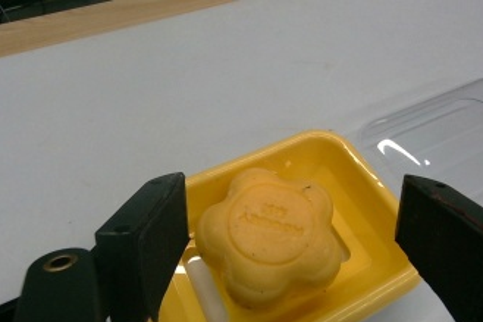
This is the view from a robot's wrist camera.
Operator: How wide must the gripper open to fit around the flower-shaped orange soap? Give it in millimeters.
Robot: Approximately 60 mm.
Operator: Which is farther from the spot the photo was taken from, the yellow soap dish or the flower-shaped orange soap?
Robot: The yellow soap dish.
